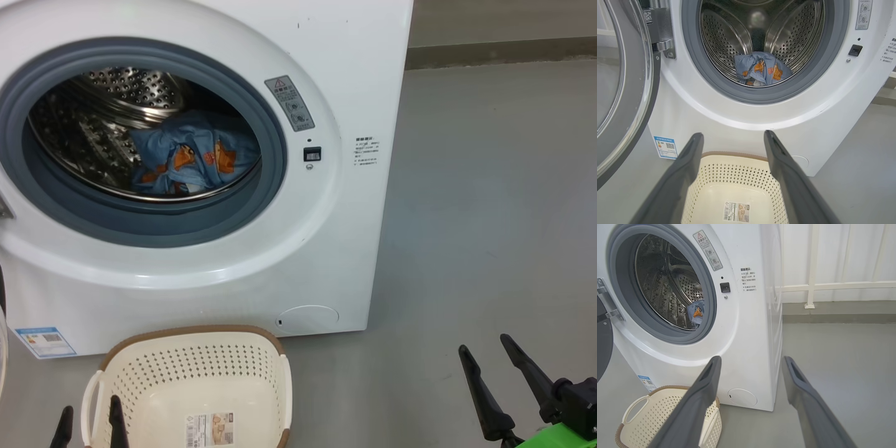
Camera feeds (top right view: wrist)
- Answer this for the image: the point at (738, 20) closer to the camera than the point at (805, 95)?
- No
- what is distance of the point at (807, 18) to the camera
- 52.4 centimeters
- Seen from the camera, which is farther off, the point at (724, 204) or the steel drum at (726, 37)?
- The steel drum at (726, 37)
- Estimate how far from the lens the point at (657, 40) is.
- 26.0 centimeters
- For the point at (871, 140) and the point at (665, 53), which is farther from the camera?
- The point at (871, 140)
